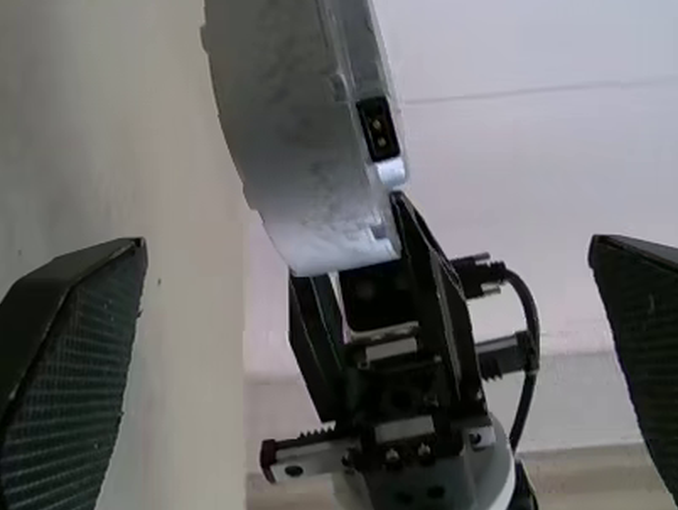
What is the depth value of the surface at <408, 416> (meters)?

0.217 meters

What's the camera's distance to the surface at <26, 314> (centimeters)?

7.1 centimeters

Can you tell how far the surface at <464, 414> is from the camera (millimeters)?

215 millimeters

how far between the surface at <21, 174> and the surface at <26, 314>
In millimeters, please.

139 millimeters

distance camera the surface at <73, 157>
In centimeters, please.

23.2 centimeters

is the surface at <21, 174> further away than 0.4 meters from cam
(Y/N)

N

